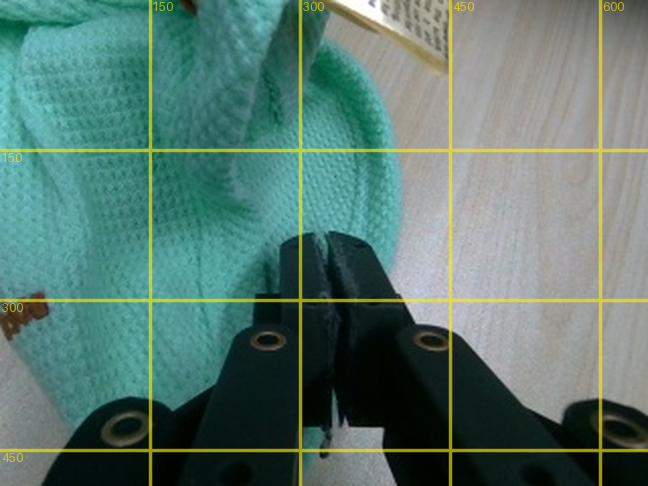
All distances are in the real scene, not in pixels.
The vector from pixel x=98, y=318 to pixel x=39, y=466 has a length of 3.8 cm.
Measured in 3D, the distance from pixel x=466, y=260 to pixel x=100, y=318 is 9.9 cm.
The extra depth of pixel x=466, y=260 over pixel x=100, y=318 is 5.1 cm.
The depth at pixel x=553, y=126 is 16.1 cm.
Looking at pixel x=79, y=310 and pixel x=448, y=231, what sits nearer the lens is pixel x=79, y=310.
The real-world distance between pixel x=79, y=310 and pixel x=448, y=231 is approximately 10.0 cm.
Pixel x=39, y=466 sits 8.7 cm from the camera.
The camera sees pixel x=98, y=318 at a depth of 8.0 cm.
